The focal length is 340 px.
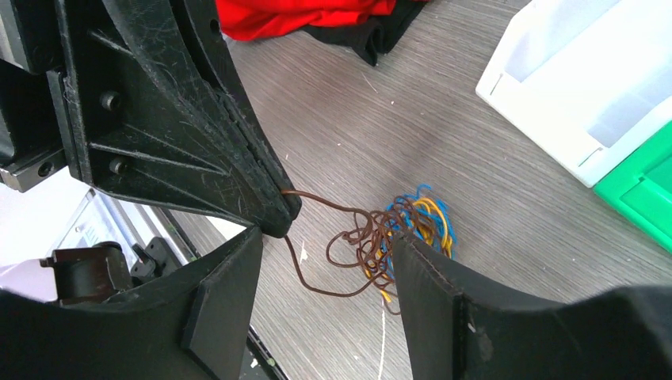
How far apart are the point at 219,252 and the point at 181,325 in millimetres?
41

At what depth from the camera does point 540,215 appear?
27.7 centimetres

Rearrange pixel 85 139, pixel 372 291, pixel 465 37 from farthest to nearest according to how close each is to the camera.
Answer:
pixel 465 37 > pixel 372 291 > pixel 85 139

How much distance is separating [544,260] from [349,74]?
0.914 feet

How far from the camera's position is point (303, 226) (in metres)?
0.379

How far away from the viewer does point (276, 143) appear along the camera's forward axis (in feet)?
1.403

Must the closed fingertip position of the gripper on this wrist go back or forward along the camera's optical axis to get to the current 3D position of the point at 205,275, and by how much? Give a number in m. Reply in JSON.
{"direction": "back", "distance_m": 0.058}

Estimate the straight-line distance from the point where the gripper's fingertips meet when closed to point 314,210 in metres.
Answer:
0.228

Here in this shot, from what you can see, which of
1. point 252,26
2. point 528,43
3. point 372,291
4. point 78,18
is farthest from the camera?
point 252,26

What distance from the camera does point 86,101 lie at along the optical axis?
0.354 ft

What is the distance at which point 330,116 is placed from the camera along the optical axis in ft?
1.316

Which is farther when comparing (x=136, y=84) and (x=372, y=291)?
(x=372, y=291)

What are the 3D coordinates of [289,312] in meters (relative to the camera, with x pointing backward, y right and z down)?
(-0.358, -0.044, 0.124)

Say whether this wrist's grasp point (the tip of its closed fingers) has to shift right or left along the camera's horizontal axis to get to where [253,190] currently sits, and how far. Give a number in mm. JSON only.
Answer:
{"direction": "left", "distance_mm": 27}

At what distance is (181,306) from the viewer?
7.1 cm

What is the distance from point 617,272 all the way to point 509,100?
151mm

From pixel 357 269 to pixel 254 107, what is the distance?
26.4 centimetres

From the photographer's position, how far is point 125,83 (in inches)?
4.60

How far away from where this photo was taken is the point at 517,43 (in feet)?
0.864

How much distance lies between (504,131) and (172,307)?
0.314 metres

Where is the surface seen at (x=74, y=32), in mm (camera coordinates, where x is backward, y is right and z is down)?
(-94, -71, -45)

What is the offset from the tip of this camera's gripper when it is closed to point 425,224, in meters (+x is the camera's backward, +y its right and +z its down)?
(-0.156, 0.087, 0.009)

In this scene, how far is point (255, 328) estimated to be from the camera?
0.371 metres

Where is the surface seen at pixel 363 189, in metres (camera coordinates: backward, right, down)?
(-0.356, 0.033, -0.005)

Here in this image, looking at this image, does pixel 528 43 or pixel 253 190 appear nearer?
pixel 253 190

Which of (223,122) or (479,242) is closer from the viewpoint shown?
(223,122)

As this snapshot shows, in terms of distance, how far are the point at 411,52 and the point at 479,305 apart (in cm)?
36.0
